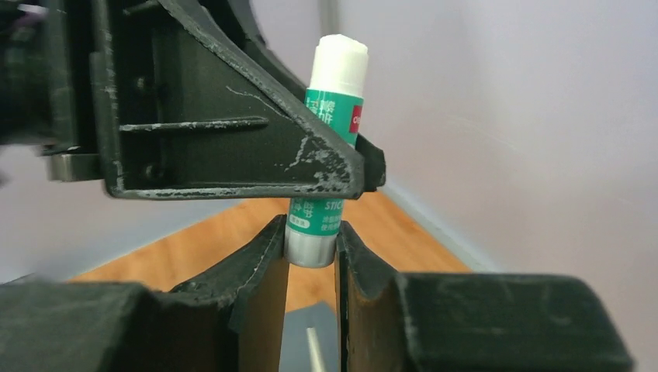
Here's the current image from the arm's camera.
Quick one: depth of the point at (377, 78)? Tell me briefly. -> Estimated at 653 millimetres.
Quick one: depth of the point at (505, 132)? Tell me briefly. -> Estimated at 449 millimetres.
Quick one: depth of the point at (435, 70)? Tell me briefly. -> Estimated at 515 millimetres.
Quick one: depth of the point at (312, 53)? Tell me briefly. -> Estimated at 706 millimetres.
Quick one: depth of the point at (602, 244)? Tell me briefly. -> Estimated at 393 millimetres.
Quick one: depth of the point at (195, 104)? Tell me briefly. -> Estimated at 110 millimetres.
How far back from the lens is the point at (202, 229)? Tell me briefly. -> 703 millimetres.
Tell me the distance between the point at (435, 70) and the point at (377, 78). Tell me briefly. -> ~157 millimetres
